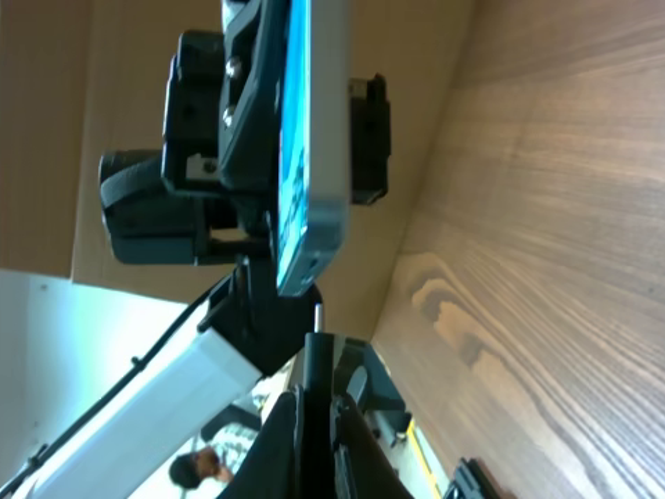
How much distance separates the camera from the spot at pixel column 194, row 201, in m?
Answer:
0.266 m
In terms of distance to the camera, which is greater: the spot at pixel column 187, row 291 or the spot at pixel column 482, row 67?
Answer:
the spot at pixel column 187, row 291
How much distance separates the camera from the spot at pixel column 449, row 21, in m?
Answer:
0.778 m
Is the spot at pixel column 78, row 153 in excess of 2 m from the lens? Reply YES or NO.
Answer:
NO
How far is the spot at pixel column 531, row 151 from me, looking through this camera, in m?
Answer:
0.559 m
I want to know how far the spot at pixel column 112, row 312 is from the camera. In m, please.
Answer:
2.443 m
